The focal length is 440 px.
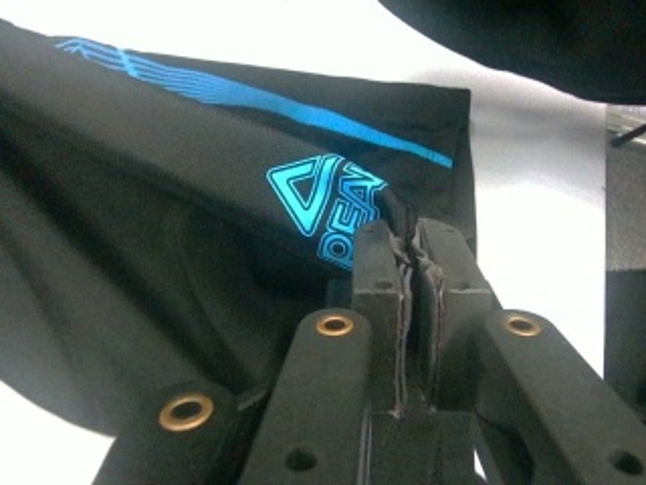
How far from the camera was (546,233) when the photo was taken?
0.219m

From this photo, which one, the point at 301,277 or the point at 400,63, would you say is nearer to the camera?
the point at 301,277

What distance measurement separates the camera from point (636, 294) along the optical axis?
258mm

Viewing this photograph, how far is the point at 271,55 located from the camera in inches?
11.49

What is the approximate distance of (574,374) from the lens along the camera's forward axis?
0.190ft

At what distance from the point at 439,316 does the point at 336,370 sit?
2.5 cm

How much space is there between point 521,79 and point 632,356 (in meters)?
0.182

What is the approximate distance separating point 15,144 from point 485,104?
25.6 centimetres

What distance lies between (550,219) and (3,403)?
26.6 cm

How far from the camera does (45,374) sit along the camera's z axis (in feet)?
0.629

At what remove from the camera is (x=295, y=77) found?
0.277 meters

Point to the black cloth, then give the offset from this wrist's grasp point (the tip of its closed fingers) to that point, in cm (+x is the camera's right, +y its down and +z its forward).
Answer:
(136,203), offset (-10.6, -2.6, 10.0)

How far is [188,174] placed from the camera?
0.182 metres

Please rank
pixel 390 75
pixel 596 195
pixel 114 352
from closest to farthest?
1. pixel 114 352
2. pixel 596 195
3. pixel 390 75

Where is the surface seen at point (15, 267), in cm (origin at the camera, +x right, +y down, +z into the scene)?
(-13.6, 1.1, 20.6)

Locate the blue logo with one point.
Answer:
(324,203)

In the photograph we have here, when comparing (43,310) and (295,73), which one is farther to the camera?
(295,73)

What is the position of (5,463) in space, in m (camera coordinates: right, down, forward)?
(-0.122, 0.085, 0.180)

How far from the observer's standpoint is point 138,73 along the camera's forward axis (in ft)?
0.936
